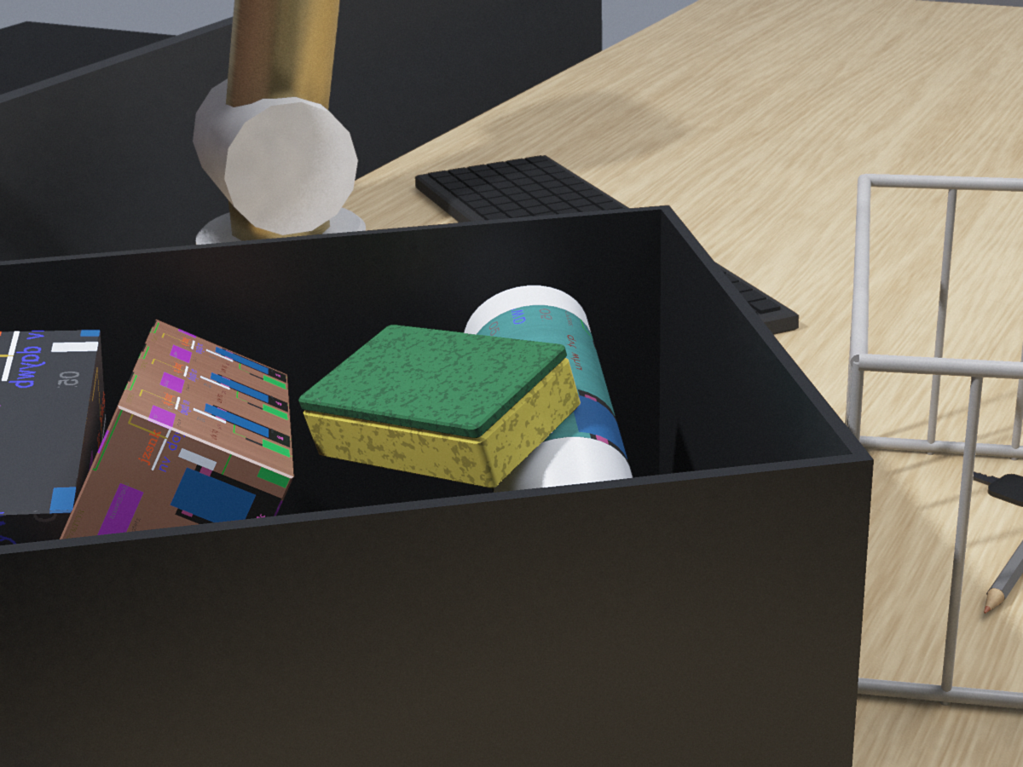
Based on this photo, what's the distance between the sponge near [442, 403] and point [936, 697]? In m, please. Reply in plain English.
roughly 0.263 m
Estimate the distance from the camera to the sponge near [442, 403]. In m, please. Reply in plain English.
That's 0.687 m.
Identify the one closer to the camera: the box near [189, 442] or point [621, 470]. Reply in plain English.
The nearer one is the box near [189, 442].
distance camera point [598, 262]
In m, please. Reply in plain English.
0.854 m or so.
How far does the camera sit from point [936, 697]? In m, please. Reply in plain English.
Depth: 0.727 m.
